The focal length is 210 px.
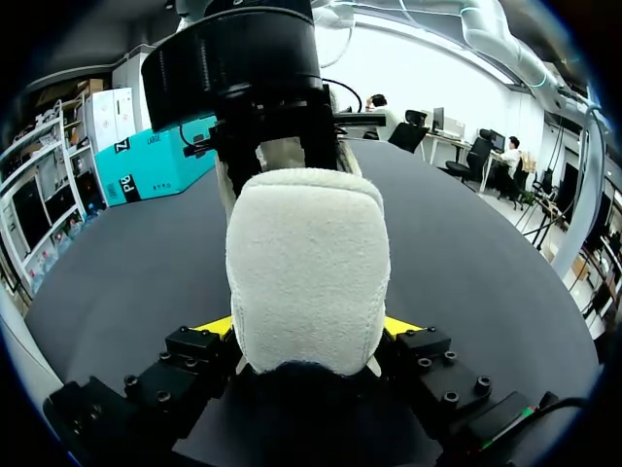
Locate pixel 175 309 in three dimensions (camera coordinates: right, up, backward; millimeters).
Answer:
(-118, -63, -146)

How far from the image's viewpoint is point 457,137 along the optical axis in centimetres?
265.2

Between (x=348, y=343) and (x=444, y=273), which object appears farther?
(x=444, y=273)

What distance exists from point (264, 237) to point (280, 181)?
0.060ft

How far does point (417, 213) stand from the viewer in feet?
0.93

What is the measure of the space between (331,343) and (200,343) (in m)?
0.05

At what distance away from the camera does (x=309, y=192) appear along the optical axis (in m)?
0.06

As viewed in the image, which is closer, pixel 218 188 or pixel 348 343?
pixel 348 343

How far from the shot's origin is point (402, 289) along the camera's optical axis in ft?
0.55

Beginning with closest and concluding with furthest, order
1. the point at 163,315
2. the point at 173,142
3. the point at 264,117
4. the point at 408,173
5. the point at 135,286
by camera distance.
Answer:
the point at 264,117
the point at 163,315
the point at 135,286
the point at 173,142
the point at 408,173

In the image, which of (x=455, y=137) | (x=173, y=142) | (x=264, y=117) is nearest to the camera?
(x=264, y=117)

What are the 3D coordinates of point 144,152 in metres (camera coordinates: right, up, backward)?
(-0.342, 0.179, -0.295)

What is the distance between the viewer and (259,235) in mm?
62

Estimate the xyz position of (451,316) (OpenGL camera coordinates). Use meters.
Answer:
(0.123, -0.068, -0.137)

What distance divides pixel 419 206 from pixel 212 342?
1.111 ft

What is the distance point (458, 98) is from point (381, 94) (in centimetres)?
202.8

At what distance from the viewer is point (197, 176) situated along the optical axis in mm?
426

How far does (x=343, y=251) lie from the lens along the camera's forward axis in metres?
0.06

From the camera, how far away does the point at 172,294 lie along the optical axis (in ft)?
0.52

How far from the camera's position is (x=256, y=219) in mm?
62

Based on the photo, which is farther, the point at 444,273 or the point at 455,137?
the point at 455,137

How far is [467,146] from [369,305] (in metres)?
3.64

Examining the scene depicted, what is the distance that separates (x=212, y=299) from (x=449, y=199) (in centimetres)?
42.9
